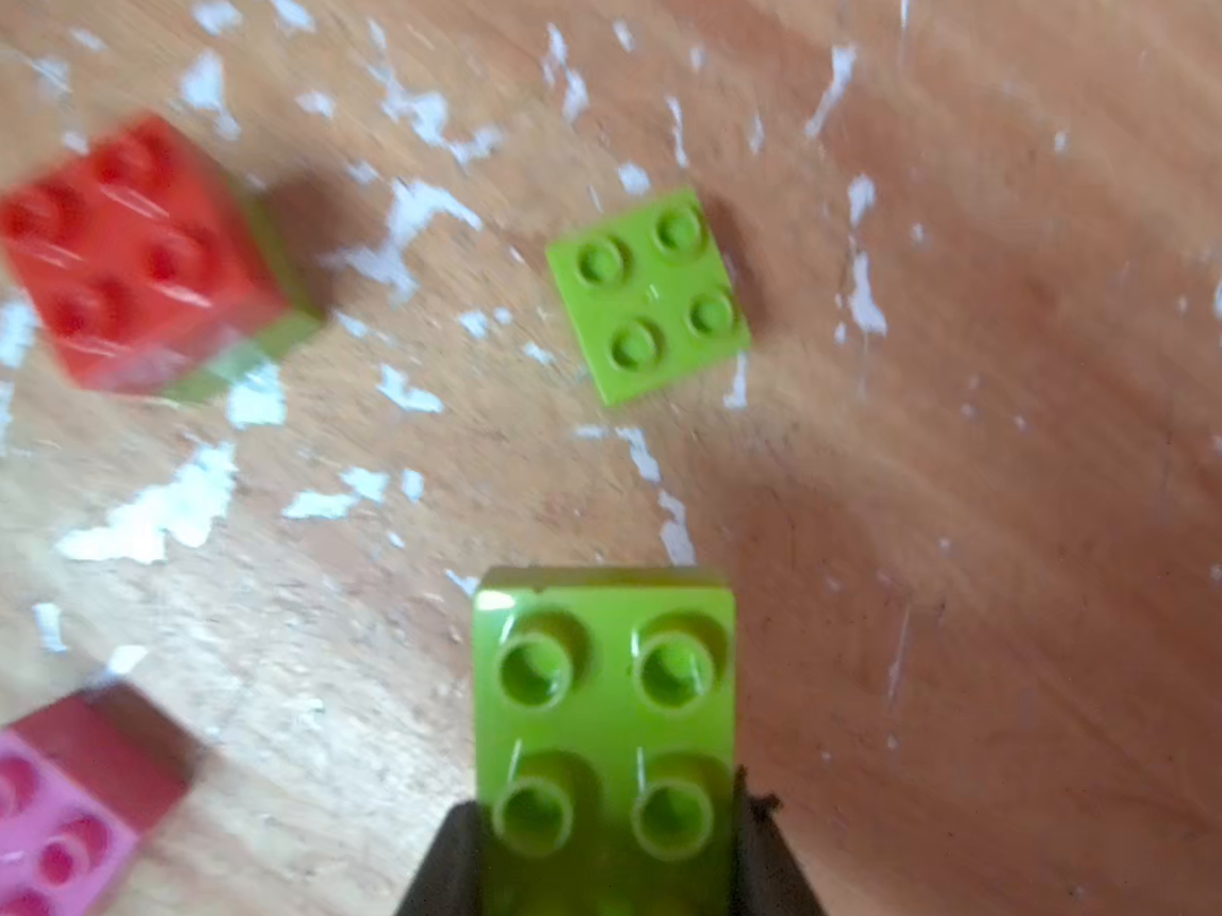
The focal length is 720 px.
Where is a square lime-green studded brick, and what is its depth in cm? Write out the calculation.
Position in the image: (639, 273)
Edge pixels: (617, 217), (681, 377)
Span in the image = sqrt((681 - 617)**2 + (377 - 217)**2) = 172 px
Actual span ~ 3.1 cm
Depth = focal length * actual span / span in the image = 720 * 3.1 / 172 = 13.0 cm
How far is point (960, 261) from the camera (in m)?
0.163
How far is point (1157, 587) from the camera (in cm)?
16.4
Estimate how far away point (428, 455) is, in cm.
15.3
